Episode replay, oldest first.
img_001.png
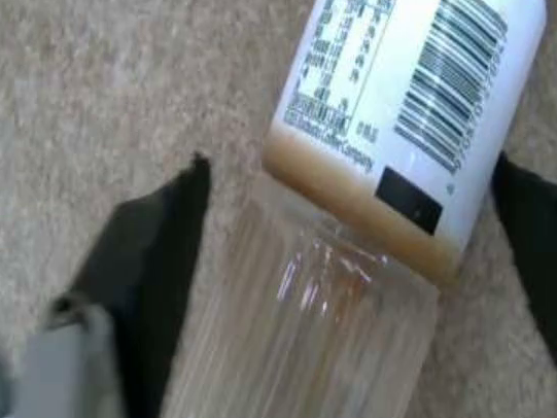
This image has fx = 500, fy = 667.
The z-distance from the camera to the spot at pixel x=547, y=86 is 5.5 in.
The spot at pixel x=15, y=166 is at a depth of 7.6 in.
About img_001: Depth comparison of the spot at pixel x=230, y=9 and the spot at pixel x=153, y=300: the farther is the spot at pixel x=230, y=9.
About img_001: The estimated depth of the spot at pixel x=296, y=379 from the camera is 6.0 in.
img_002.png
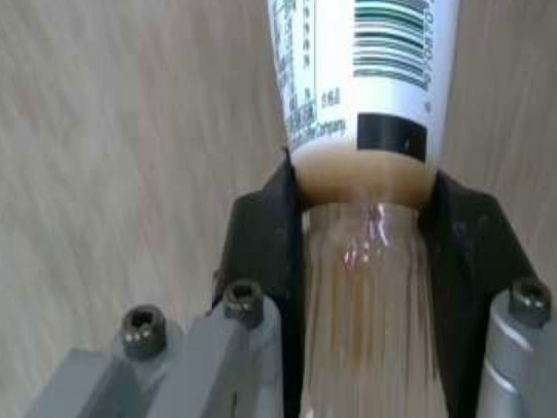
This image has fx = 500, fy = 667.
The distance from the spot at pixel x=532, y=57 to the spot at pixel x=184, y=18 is 6.1 in.
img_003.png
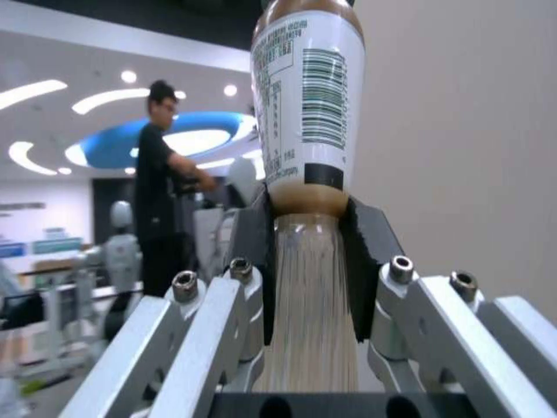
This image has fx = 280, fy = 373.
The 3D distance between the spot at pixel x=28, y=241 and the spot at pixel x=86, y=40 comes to 122.3 in.
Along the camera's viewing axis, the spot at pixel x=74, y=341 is 98.4 in out.
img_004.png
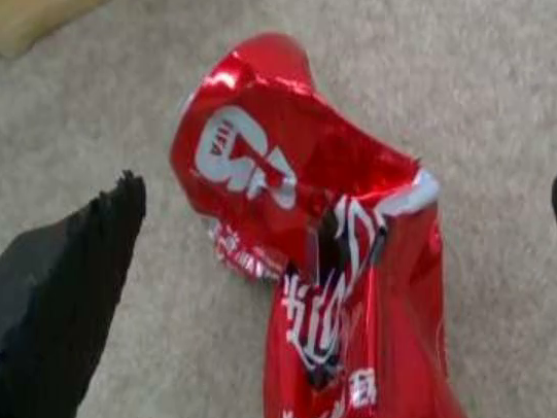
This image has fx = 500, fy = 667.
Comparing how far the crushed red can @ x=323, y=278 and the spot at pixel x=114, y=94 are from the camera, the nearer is the crushed red can @ x=323, y=278.
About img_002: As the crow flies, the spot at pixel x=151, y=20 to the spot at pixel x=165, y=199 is 2.7 in.
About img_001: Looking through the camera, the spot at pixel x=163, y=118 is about 6.9 in away.
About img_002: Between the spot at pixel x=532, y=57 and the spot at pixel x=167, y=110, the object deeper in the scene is the spot at pixel x=167, y=110.
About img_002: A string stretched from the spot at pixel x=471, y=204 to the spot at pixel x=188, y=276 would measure 5.4 in.
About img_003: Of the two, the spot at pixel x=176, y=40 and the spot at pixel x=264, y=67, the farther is the spot at pixel x=176, y=40.
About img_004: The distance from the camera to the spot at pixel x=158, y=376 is 7.3 in.
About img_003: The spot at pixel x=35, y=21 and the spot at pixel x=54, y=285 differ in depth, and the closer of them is the spot at pixel x=54, y=285.
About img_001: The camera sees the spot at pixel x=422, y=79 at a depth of 4.4 in.
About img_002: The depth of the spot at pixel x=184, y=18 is 9.4 in.
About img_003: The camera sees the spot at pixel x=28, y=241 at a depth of 188.2 in.
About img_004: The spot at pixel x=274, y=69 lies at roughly 5.8 in from the camera.
